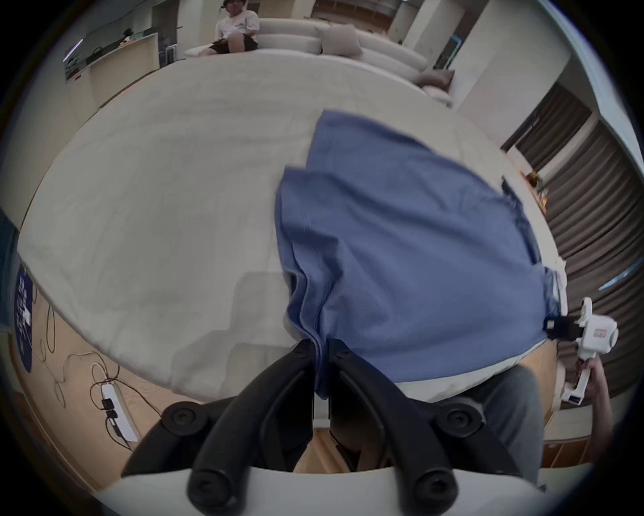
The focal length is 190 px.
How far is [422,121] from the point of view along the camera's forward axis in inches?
13.54

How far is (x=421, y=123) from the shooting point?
334mm

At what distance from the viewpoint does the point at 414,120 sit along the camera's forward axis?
328mm

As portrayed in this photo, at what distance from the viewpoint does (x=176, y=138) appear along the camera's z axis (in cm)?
17.0

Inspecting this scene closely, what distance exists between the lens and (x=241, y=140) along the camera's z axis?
7.18 inches

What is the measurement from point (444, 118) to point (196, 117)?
0.742m

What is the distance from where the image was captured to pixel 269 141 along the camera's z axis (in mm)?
191

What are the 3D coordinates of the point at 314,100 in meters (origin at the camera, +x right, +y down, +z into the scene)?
(-0.014, -0.276, 0.257)

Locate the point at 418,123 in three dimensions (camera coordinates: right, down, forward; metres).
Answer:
(0.219, -0.306, 0.325)

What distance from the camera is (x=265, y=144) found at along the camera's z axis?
19.0cm

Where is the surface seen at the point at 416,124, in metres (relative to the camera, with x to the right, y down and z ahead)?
(0.208, -0.298, 0.319)

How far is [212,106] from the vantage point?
0.665ft

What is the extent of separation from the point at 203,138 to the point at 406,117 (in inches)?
15.90

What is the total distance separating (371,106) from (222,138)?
0.978ft

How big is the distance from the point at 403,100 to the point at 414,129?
22.6 centimetres

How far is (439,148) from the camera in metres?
0.292
